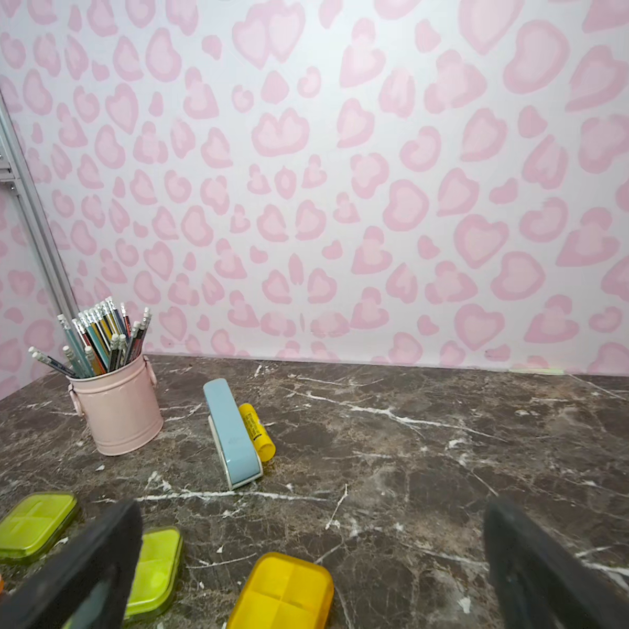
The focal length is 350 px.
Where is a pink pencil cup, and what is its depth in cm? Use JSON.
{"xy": [115, 402], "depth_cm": 46.5}
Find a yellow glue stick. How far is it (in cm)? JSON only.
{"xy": [266, 451], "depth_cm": 43.7}
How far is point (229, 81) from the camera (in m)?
0.572
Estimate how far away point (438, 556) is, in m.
0.311
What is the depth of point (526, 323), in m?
0.551
